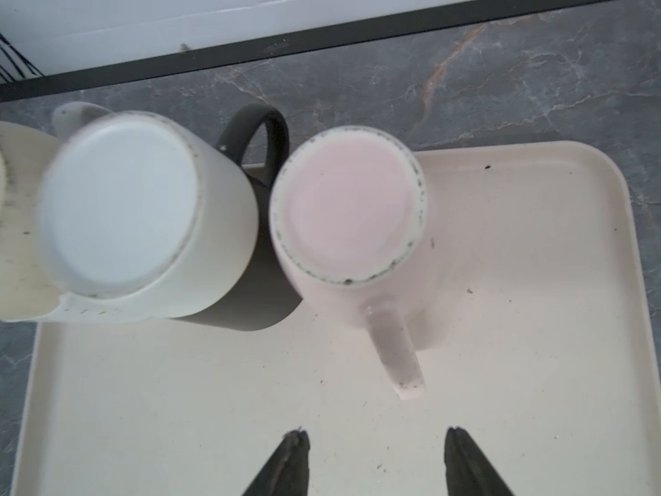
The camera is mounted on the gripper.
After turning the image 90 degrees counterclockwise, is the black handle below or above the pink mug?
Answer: Below.
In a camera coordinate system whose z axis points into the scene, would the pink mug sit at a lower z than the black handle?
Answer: Yes.
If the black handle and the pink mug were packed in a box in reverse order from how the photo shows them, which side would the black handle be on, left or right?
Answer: Right.
